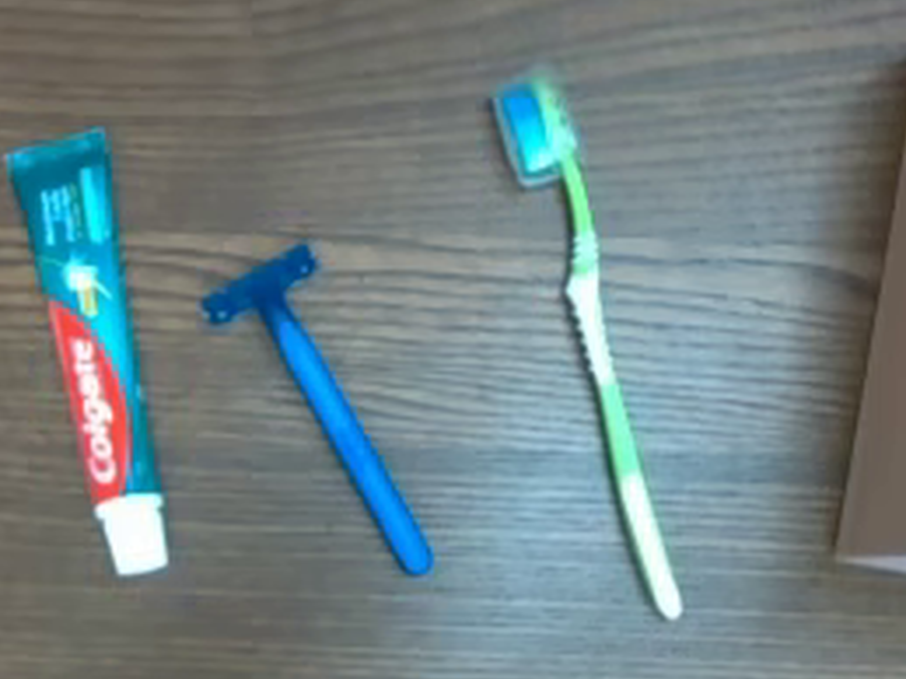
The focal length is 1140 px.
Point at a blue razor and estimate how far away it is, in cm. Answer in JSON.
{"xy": [260, 288], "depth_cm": 37.0}
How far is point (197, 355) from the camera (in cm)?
37.8
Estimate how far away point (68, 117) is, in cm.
38.1
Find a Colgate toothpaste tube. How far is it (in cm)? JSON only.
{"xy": [61, 173], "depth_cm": 37.1}
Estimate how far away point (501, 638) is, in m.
0.377
